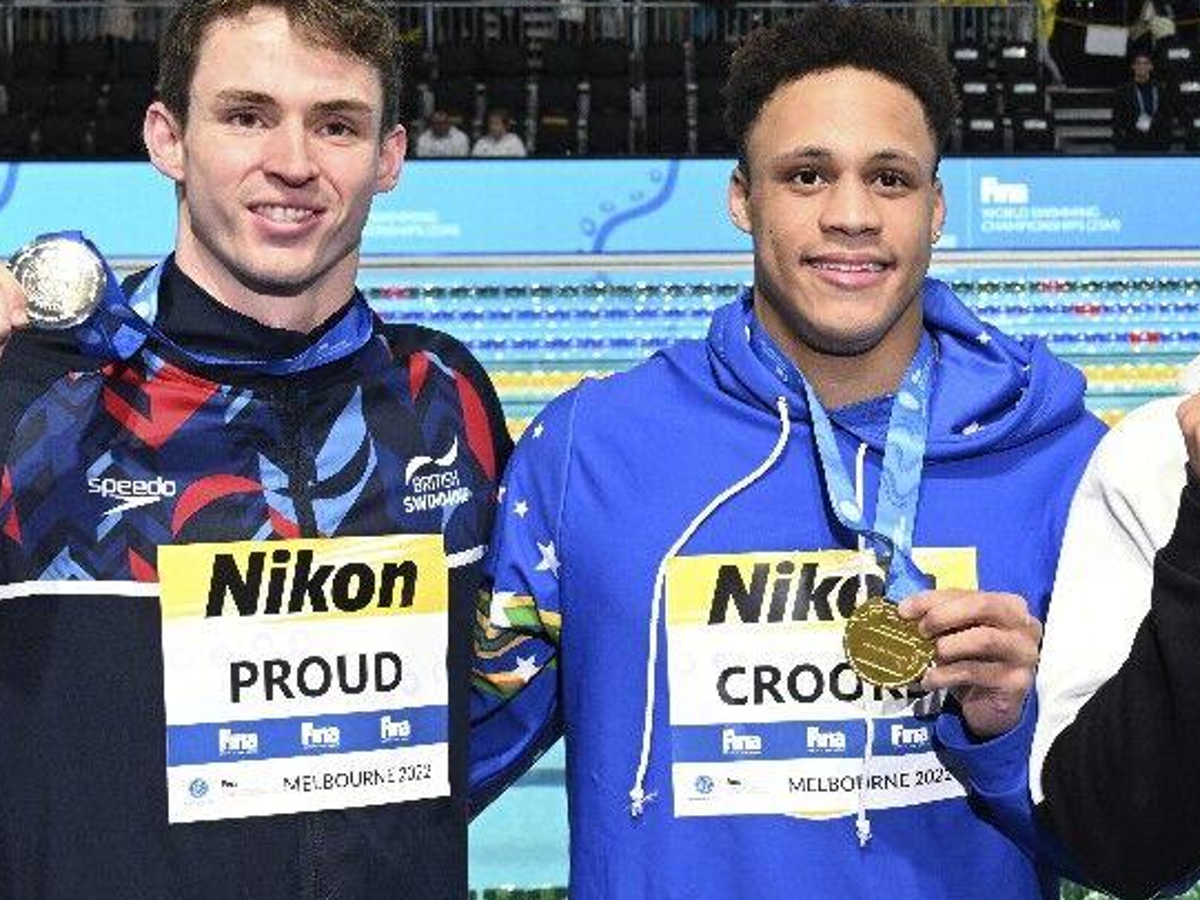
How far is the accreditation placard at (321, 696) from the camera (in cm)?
220.3
